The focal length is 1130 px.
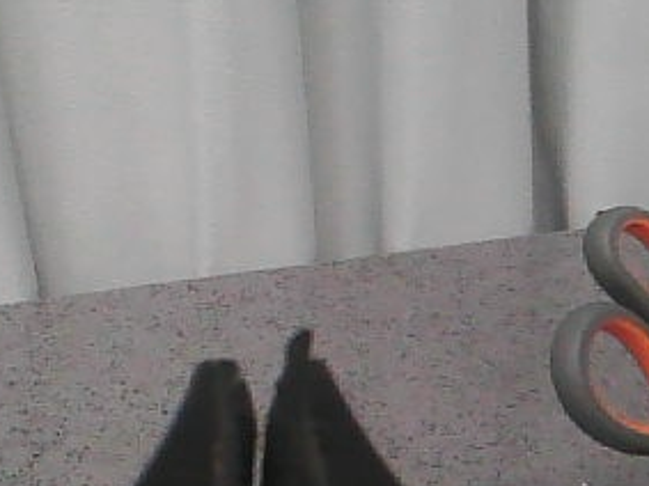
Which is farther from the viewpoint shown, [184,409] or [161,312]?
[161,312]

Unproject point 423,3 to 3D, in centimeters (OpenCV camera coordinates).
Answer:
(5.2, -12.5, 58.6)

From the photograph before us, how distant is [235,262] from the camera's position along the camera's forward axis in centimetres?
63.9

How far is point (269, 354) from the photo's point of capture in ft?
1.901

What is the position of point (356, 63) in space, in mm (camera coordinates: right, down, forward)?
(18, -99, 618)

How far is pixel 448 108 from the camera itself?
62.6cm

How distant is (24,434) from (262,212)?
17.6 centimetres

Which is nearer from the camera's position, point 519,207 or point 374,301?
point 374,301

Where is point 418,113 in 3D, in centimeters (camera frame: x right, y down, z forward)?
(5.2, -7.1, 62.0)

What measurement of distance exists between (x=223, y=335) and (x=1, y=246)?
128 millimetres

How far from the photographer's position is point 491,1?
607 millimetres

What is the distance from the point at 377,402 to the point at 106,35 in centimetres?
23.0

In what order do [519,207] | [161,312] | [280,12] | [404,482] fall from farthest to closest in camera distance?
1. [519,207]
2. [161,312]
3. [280,12]
4. [404,482]

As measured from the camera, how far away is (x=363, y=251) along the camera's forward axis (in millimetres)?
675

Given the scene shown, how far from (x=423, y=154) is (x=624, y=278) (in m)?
0.294

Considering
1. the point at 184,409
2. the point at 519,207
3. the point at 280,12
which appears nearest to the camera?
the point at 184,409

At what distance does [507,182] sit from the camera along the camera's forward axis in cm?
66.6

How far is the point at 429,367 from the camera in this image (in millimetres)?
572

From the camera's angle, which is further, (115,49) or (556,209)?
(556,209)

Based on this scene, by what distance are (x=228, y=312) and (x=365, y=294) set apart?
7.6 cm

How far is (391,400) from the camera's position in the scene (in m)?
0.549

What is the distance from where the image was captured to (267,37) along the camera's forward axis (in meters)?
0.564

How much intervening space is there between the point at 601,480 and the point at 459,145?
21.0 centimetres
